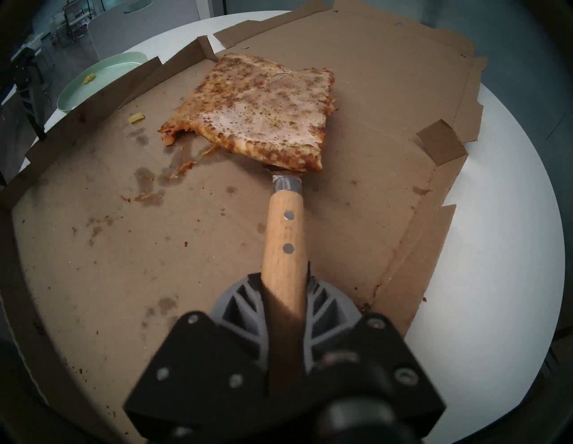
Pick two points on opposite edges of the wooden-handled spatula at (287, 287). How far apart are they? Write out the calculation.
Physical size ~ 1.9 cm
Edges: (263, 287), (306, 288)
Apparent size = sqrt((306 - 263)**2 + (288 - 287)**2) = 43 px
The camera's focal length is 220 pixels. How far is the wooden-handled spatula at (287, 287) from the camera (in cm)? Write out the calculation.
Distance = focal length * physical size / apparent size = 220 * 1.9 / 43 = 9.7 cm
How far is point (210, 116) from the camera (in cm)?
18.3
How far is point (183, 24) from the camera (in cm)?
76.4
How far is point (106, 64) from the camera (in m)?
0.351
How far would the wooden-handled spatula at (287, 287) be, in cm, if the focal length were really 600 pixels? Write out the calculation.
Distance = focal length * physical size / apparent size = 600 * 1.9 / 43 = 26.5 cm
